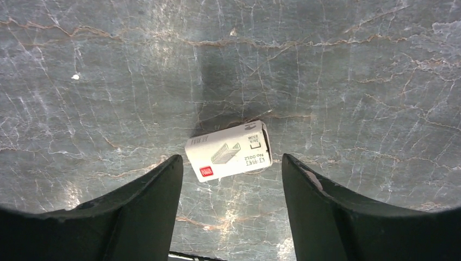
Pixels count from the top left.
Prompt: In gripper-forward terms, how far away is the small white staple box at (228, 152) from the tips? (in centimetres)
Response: Around 0.7 centimetres to go.

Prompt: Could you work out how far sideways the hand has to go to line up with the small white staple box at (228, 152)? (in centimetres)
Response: Looks like 0.2 centimetres to the left.

